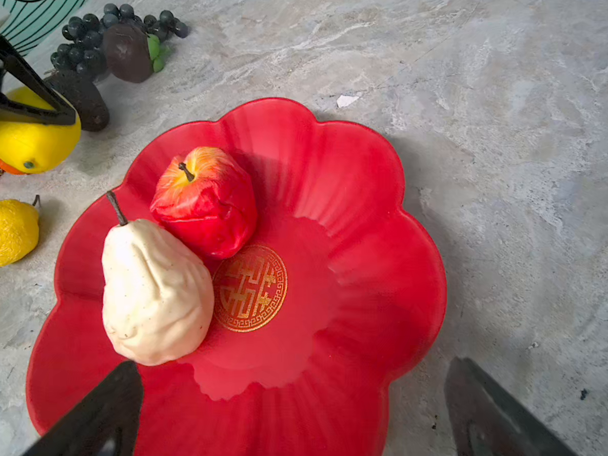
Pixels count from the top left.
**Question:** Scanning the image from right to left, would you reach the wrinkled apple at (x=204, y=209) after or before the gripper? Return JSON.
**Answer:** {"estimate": "after"}

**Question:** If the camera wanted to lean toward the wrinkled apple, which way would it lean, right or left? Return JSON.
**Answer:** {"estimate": "left"}

